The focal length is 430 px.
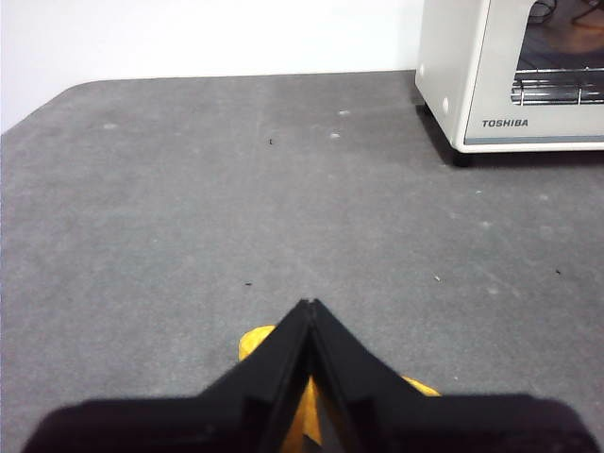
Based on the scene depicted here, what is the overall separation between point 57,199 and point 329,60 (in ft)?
1.542

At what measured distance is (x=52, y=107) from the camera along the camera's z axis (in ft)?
1.981

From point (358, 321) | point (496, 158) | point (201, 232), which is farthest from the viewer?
point (496, 158)

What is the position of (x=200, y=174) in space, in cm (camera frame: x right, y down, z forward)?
(-10.9, -5.3, 42.9)

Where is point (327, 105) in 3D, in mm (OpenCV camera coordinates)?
(25, -164, 576)

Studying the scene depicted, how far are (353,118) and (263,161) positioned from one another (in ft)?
0.498

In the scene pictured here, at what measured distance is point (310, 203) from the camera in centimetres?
37.9

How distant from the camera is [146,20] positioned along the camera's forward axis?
0.651 m

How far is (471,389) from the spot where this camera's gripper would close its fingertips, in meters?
0.144

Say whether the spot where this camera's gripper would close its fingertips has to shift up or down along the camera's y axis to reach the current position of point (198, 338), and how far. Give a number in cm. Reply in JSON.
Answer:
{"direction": "down", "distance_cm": 3.8}

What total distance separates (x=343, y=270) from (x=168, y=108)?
0.405 meters

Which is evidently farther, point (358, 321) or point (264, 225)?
point (264, 225)

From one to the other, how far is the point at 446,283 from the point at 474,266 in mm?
29

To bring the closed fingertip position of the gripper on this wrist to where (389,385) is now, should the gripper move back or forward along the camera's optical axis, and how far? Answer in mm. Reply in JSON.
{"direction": "back", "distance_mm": 42}

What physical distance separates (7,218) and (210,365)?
259 mm

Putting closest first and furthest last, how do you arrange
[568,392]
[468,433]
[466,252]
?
[468,433]
[568,392]
[466,252]

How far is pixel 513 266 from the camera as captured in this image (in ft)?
0.995

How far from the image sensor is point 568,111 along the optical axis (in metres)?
0.378

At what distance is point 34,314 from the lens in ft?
0.917

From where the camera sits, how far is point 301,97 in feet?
1.982

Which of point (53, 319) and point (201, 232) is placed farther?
point (201, 232)

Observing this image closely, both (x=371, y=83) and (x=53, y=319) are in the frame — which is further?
(x=371, y=83)

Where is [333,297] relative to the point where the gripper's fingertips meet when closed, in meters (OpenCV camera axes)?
(0.015, 0.017, 0.160)

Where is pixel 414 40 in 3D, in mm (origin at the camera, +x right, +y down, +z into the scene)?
(169, -299, 687)

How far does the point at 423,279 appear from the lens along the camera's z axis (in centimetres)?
29.4

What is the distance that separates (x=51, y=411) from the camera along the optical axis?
0.732 feet

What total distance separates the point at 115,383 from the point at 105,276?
9.5cm
